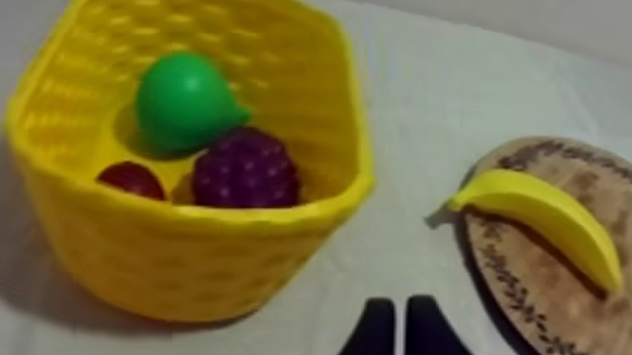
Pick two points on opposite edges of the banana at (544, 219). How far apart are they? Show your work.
True size ≈ 12.0 cm
Edges: (470, 181), (618, 258)
Apparent size = √((618 - 470)² + (258 - 181)²) = 167 px
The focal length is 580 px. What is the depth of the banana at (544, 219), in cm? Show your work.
Distance from the camera = focal length × true size / apparent size = 580 × 12.0 / 167 = 41.7 cm
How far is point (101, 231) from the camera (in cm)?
22.8
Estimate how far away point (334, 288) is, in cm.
34.9
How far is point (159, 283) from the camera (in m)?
0.254
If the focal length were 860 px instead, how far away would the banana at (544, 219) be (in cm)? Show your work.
Distance from the camera = focal length × true size / apparent size = 860 × 12.0 / 167 = 61.8 cm
